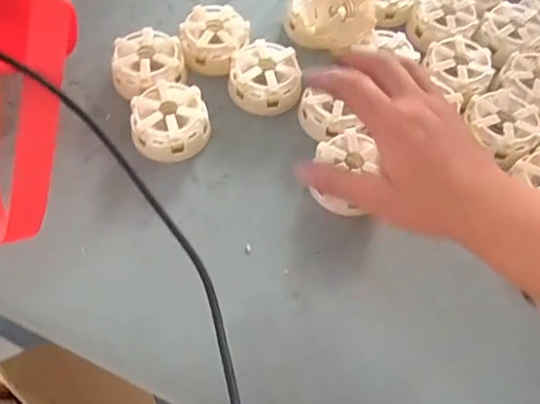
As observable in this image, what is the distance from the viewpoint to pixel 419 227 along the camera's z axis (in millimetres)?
335

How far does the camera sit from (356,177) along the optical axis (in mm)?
343

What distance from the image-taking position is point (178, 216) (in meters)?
0.423

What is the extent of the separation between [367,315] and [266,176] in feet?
0.458

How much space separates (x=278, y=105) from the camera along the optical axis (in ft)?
1.555

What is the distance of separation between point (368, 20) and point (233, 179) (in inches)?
8.01

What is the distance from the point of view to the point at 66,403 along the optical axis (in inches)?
26.53

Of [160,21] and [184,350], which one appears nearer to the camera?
[184,350]

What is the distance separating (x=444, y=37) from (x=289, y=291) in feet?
0.981

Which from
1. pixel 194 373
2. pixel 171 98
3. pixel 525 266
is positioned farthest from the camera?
pixel 171 98

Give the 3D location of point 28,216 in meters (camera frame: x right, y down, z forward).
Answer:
(-0.162, 0.010, 0.354)

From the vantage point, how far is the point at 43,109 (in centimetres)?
34.4

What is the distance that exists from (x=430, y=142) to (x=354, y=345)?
15.8 centimetres

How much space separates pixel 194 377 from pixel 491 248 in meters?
0.218

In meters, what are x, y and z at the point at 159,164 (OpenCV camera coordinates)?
(-0.094, -0.032, 0.448)

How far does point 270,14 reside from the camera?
553mm

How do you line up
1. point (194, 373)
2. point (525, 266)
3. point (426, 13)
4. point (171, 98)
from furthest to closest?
1. point (426, 13)
2. point (171, 98)
3. point (194, 373)
4. point (525, 266)

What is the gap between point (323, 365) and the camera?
380 mm

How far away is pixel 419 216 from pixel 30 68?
0.864ft

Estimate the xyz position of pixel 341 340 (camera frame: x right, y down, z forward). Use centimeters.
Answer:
(5.2, 10.2, 38.6)

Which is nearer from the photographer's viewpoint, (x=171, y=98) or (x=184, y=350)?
(x=184, y=350)

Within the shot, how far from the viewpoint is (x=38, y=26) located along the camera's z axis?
0.343 meters
